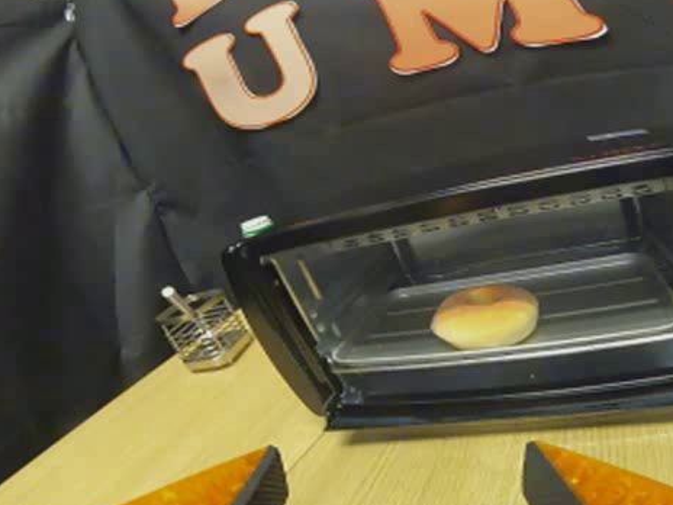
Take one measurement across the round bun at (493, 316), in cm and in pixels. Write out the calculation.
Actual size ≈ 7.2 cm
Opposite edges: (431, 322), (539, 312)
Apparent size = √((539 − 431)² + (322 − 312)²) = 108 px
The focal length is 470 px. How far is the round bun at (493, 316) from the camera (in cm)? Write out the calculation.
Depth = focal length × actual size ÷ apparent size = 470 × 7.2 ÷ 108 = 31.3 cm
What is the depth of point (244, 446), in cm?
39.4
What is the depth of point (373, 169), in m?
0.888
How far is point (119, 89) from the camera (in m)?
0.902
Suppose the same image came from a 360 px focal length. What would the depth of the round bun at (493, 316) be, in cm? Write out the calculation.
Depth = focal length × actual size ÷ apparent size = 360 × 7.2 ÷ 108 = 24.0 cm
